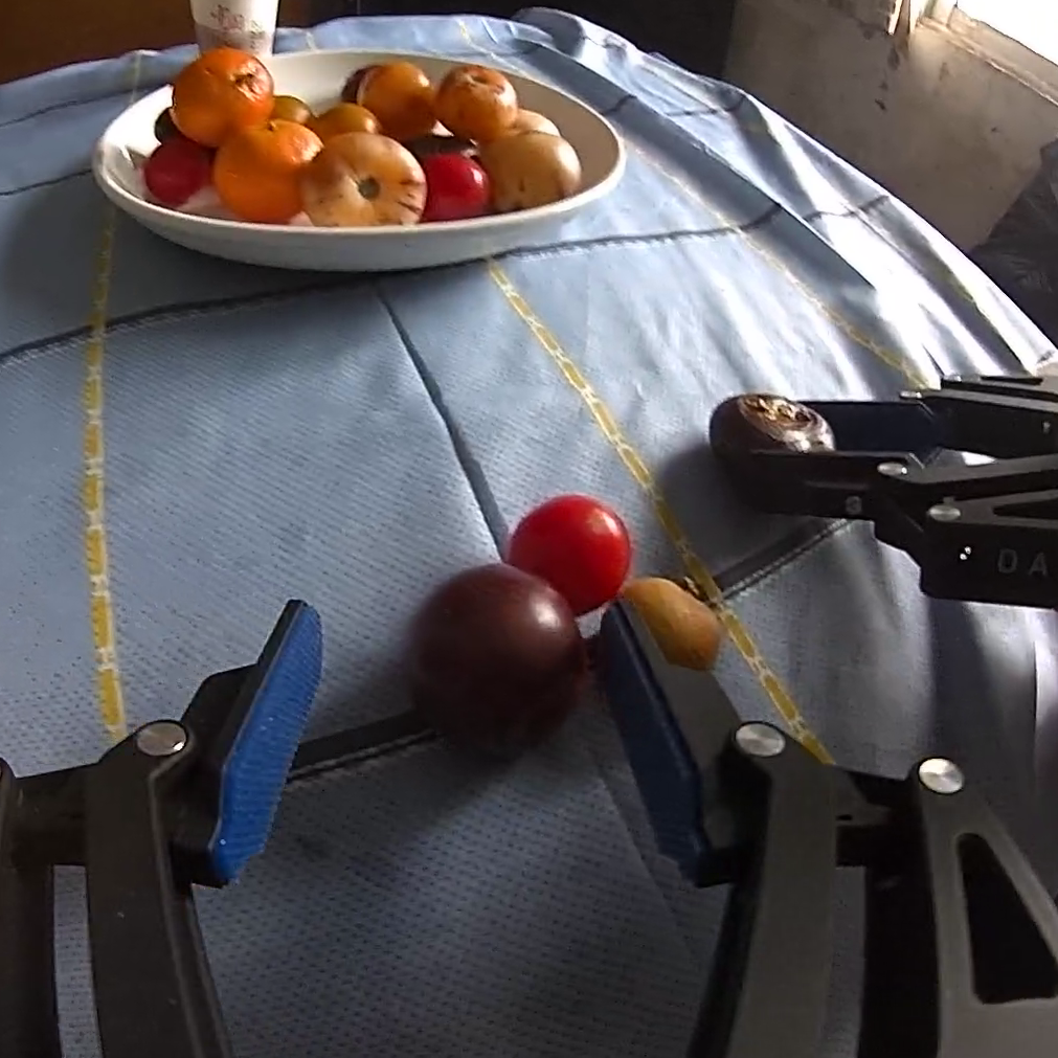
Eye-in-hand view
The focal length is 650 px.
The span of the round dark purple fruit seen at [494, 657] from edge to edge is 3.6 cm.
Out of the white bowl seen at [313, 76] and the round dark purple fruit seen at [494, 657], the one further from the camera is the white bowl.
